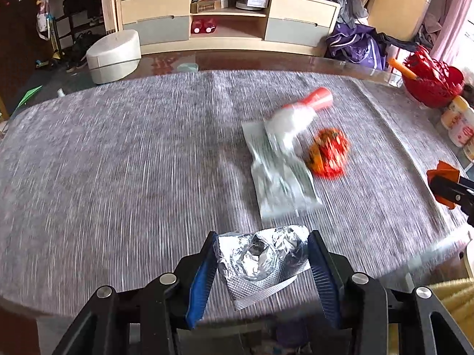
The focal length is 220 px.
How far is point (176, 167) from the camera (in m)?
0.248
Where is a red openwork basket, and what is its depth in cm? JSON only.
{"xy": [433, 82], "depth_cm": 41.5}
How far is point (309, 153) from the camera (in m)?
0.272
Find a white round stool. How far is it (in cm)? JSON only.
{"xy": [114, 53], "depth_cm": 77.7}
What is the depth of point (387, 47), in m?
1.344
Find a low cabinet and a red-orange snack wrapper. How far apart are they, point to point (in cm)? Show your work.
Low cabinet: at (228, 19), depth ≈ 138.2 cm
Red-orange snack wrapper: at (327, 157), depth ≈ 25.7 cm
Gap in the image plane ≈ 126.7 cm
Depth gap = 138.2 - 25.7 = 112.5 cm
Distance = √(gap in the image plane² + depth gap²) = √(126.7² + 112.5²) = 169.4 cm
